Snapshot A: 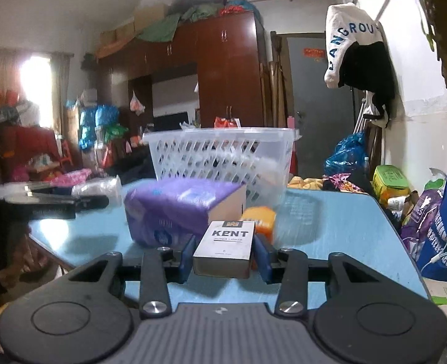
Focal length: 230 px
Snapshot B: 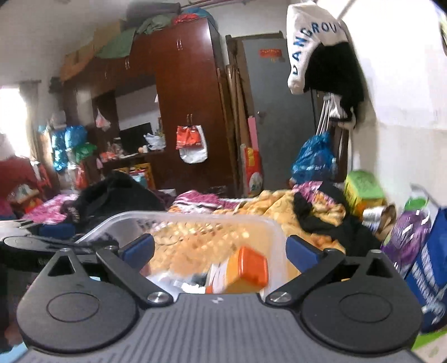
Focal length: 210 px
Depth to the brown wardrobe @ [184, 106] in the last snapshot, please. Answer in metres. 2.23
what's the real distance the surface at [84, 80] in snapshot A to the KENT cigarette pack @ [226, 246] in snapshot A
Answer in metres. 4.25
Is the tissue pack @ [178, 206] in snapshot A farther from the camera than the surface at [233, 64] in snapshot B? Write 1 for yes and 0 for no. 0
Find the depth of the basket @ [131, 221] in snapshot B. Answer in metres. 0.34
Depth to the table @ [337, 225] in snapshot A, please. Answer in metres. 0.29
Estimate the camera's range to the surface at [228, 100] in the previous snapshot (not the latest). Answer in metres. 2.52
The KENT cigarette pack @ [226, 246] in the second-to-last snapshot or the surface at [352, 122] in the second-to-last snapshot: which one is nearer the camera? KENT cigarette pack @ [226, 246] in the second-to-last snapshot
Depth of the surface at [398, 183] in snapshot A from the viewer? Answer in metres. 0.92
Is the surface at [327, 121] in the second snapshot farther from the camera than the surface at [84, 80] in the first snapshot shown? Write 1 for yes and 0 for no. 0
